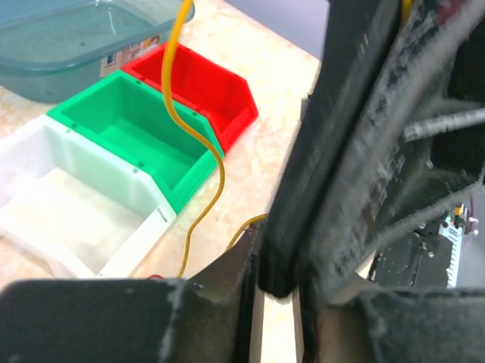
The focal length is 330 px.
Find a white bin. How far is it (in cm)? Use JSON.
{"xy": [48, 192], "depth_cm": 39.1}
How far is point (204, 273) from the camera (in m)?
0.084
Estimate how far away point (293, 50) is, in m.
0.788
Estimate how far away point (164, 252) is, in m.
0.397
